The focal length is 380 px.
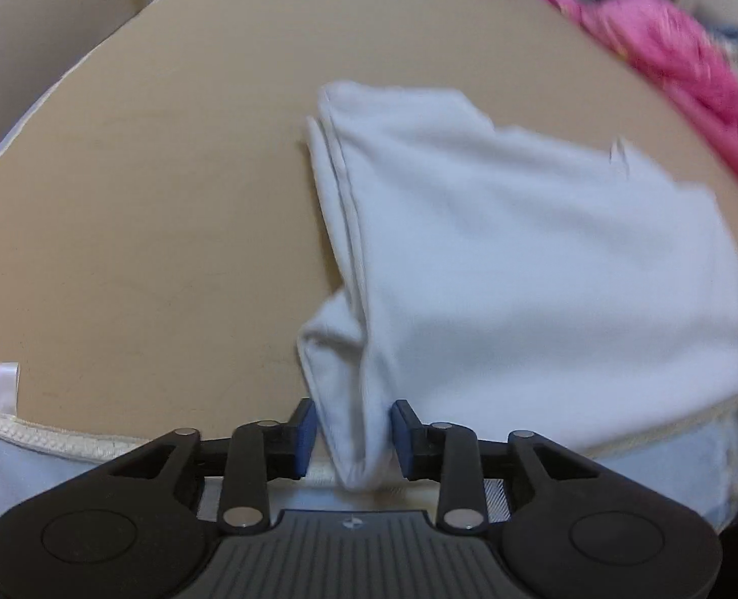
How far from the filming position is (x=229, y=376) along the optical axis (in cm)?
16.1

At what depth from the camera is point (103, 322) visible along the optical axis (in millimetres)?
160

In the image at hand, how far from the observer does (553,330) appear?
18.7cm

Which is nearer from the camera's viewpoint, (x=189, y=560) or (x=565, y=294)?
(x=189, y=560)

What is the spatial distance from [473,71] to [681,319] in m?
0.360

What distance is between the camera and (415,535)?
5.6 centimetres

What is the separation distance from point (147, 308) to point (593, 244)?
289 mm

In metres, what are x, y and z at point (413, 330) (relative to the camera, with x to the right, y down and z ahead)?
(0.020, 0.014, 0.170)

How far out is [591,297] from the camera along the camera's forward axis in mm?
201

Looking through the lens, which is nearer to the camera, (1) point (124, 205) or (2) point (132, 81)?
(1) point (124, 205)

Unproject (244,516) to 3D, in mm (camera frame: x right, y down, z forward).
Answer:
(-23, 40, 59)

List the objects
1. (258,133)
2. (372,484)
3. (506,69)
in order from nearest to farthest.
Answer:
(372,484), (258,133), (506,69)

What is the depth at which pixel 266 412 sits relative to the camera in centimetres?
15.6

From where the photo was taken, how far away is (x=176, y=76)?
0.295 metres

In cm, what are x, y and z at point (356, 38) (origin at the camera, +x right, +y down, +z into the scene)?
(-1.3, -32.7, 38.9)

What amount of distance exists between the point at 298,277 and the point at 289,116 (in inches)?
6.11

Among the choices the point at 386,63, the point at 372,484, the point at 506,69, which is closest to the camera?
the point at 372,484

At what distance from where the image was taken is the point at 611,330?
0.644 ft

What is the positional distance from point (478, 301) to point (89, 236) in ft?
0.758

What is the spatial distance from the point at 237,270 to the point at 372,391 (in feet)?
0.317

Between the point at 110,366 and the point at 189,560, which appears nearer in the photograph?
the point at 189,560

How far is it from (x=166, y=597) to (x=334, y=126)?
23.3cm

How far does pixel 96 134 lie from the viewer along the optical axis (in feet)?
0.773
